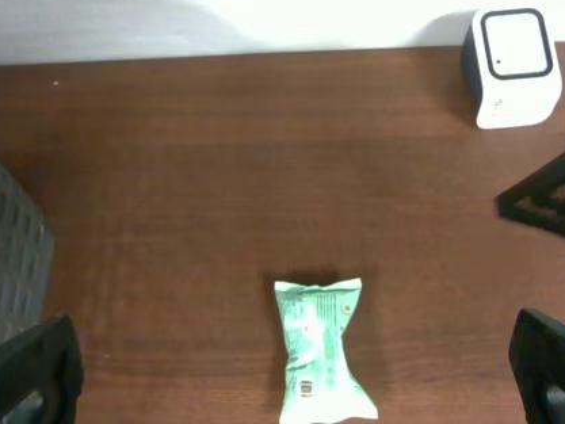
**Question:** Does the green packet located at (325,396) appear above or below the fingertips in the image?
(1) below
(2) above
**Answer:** (1) below

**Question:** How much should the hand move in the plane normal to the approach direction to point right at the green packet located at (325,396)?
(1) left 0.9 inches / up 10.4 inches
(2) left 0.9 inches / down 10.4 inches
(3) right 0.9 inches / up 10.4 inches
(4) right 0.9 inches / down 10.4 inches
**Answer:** (4) right 0.9 inches / down 10.4 inches

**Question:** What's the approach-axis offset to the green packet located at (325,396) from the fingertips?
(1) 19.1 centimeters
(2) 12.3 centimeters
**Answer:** (1) 19.1 centimeters

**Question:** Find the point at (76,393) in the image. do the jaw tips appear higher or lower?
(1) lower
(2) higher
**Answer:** (2) higher

